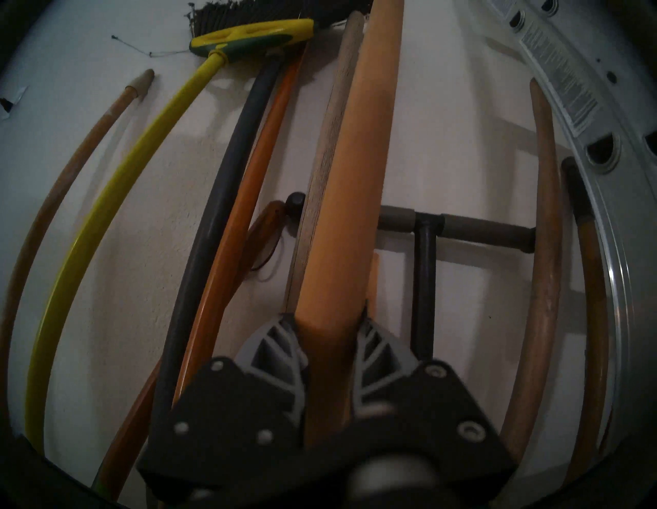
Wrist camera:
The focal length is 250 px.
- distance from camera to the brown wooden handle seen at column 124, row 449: 7.8 in.
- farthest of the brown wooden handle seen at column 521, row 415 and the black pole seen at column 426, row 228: The black pole.
